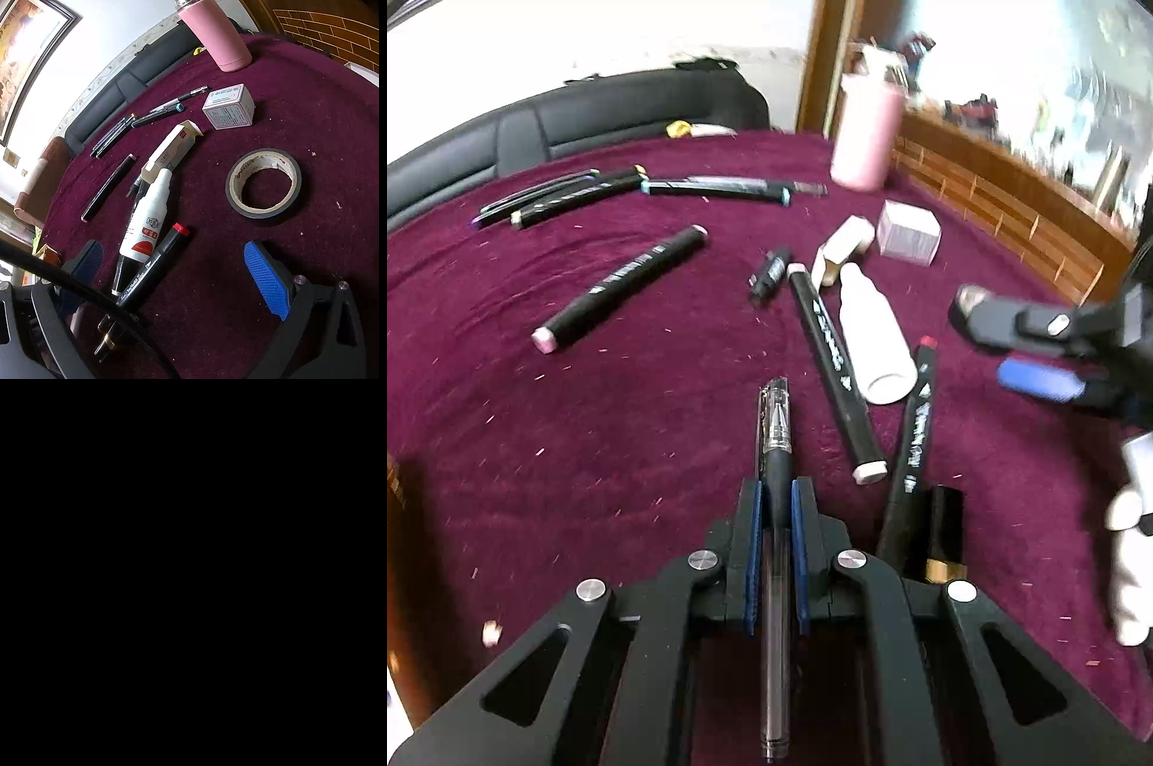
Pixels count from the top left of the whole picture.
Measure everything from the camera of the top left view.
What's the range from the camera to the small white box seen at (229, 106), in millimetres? The camera is 155 millimetres from the small white box seen at (229, 106).
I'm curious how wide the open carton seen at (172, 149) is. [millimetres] Probably around 30 millimetres.
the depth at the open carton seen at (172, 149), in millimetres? It's roughly 194 millimetres from the lens.
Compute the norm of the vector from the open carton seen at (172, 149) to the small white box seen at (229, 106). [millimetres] Somewhere around 76 millimetres.
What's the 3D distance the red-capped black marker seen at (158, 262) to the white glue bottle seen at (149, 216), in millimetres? About 43 millimetres, straight-line.
